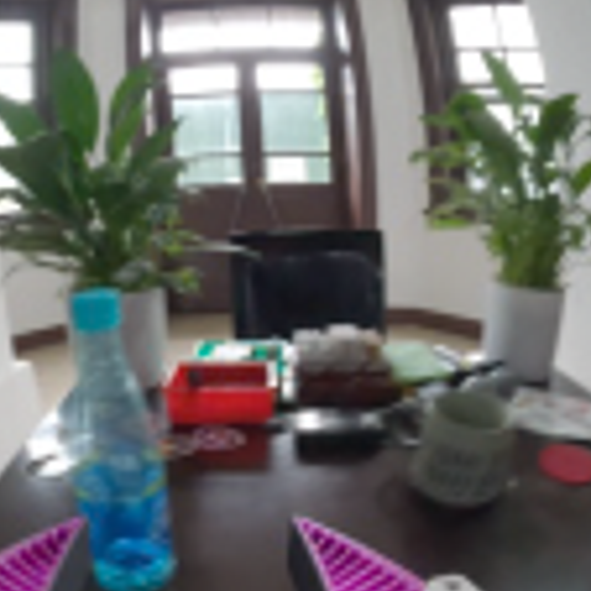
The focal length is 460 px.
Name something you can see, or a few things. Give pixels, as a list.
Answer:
- blue bottle (122, 468)

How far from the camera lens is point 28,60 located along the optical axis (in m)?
3.406

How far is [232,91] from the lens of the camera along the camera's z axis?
13.511 feet

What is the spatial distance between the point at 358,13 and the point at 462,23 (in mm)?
1041

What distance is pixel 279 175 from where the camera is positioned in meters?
4.349

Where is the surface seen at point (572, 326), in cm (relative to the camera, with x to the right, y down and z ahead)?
(104.7, 7.9, 144.5)

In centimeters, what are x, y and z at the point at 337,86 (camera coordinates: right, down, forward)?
(50.2, -203.1, 413.5)

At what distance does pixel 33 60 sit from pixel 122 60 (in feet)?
2.921

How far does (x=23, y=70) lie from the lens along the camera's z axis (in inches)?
132.84

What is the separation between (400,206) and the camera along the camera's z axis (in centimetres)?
426.2

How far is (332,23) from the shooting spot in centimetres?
396.1

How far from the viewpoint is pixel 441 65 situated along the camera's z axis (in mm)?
3867

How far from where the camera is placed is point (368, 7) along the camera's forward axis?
3815 millimetres

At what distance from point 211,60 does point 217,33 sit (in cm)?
29.7

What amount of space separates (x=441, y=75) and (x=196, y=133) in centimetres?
249.0
